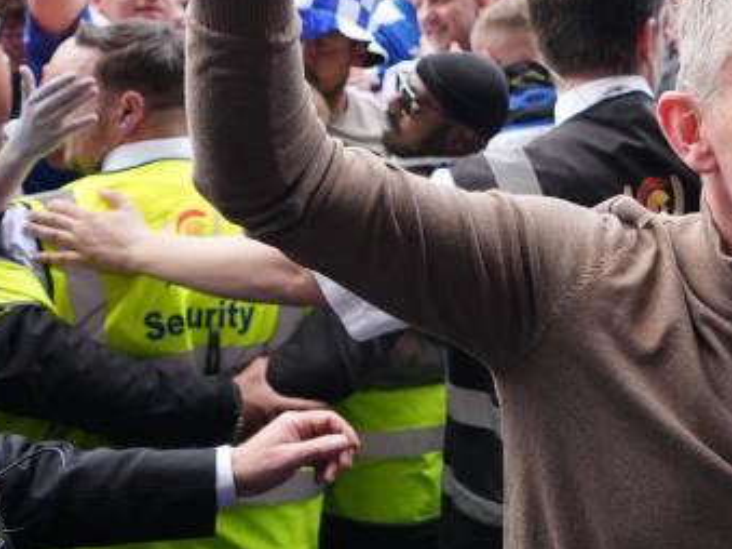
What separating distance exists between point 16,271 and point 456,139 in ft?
4.06

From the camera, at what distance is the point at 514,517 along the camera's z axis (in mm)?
1767

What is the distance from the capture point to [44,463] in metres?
2.16

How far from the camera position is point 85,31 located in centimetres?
316

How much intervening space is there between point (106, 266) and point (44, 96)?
60 cm

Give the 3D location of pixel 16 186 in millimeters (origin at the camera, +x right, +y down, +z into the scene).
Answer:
(-922, -234, 3156)

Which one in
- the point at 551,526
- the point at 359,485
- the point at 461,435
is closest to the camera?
the point at 551,526

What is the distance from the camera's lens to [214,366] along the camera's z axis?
294 centimetres

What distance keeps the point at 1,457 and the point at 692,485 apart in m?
1.27

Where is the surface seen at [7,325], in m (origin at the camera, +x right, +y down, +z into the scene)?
(-0.79, 0.11, 2.66)

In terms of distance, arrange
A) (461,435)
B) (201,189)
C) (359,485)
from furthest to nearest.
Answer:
(359,485) > (461,435) > (201,189)

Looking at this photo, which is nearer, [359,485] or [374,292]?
[374,292]

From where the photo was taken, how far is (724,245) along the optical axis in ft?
5.45

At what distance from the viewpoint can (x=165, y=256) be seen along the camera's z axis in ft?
8.29

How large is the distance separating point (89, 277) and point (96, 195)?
0.66 ft

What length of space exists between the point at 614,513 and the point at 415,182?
0.53m

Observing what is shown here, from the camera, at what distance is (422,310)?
1.53m

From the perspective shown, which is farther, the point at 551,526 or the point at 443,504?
the point at 443,504

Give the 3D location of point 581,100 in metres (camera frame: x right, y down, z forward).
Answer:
(0.54, -0.43, 2.82)

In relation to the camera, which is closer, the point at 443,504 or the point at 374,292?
the point at 374,292

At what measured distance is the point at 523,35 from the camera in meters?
4.25

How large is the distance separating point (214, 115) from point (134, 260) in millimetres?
1280

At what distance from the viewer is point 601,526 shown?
1599 mm
